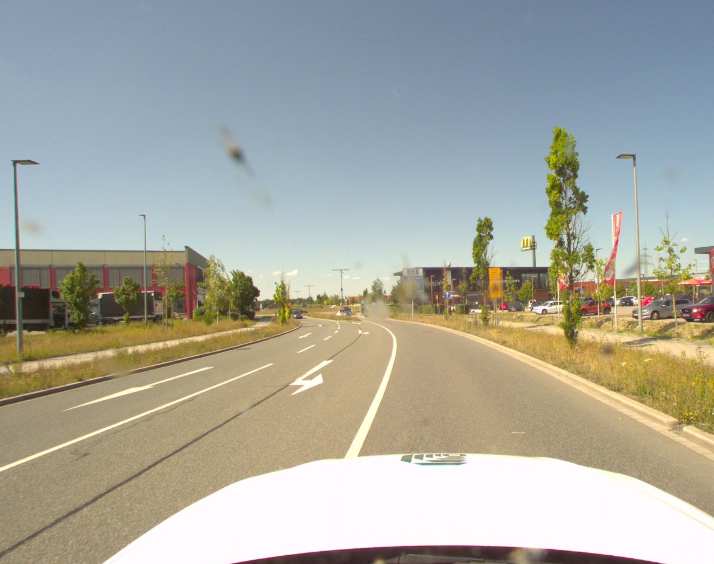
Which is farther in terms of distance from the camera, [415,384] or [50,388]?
[50,388]

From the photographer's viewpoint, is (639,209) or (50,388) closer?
(50,388)

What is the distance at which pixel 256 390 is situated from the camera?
26.0 ft

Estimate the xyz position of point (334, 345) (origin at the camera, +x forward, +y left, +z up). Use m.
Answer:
(17.40, 0.80, -2.67)

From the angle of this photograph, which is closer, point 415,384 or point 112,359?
point 415,384

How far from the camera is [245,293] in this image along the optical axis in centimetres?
6497

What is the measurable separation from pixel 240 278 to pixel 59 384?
65.0 m

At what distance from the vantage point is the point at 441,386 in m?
7.41

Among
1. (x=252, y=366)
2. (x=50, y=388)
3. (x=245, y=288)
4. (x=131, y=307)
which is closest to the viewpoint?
(x=50, y=388)

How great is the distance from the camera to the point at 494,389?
689cm

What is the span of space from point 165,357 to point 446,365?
9876 millimetres

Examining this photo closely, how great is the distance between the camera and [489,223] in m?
21.6

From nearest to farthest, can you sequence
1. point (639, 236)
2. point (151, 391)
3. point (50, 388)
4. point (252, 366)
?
point (151, 391)
point (50, 388)
point (252, 366)
point (639, 236)

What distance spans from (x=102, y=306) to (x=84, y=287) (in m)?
11.6

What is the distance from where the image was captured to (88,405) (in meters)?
7.98

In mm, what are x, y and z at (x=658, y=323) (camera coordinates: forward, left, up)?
(23098, -19700, -2636)

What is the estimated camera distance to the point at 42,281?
71.3 m

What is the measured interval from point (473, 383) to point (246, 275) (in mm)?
70137

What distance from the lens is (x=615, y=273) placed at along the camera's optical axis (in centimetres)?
2074

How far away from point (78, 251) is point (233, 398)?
76.8 metres

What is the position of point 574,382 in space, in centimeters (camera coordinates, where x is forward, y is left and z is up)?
(710, -424, -192)

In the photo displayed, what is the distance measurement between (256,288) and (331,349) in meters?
61.8

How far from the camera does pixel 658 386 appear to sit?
5.35 metres
